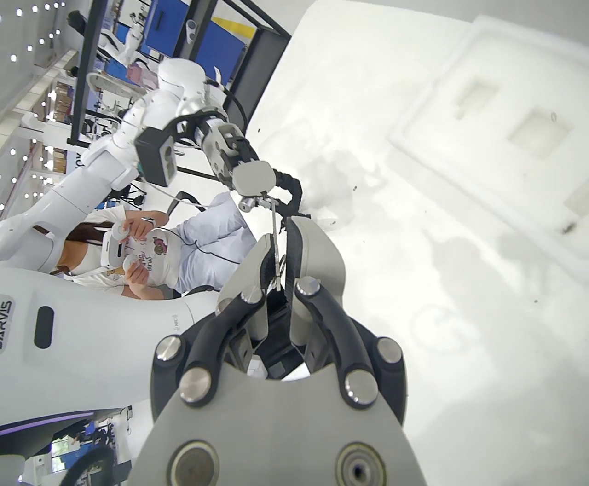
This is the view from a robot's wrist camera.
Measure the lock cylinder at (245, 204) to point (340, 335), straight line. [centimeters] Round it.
24 centimeters

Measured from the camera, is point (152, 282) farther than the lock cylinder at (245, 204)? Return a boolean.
true

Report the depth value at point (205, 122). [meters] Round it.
0.31 meters

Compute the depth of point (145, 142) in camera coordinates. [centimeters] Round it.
24 centimeters

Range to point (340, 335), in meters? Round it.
0.07 meters

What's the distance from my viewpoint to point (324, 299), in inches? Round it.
3 inches

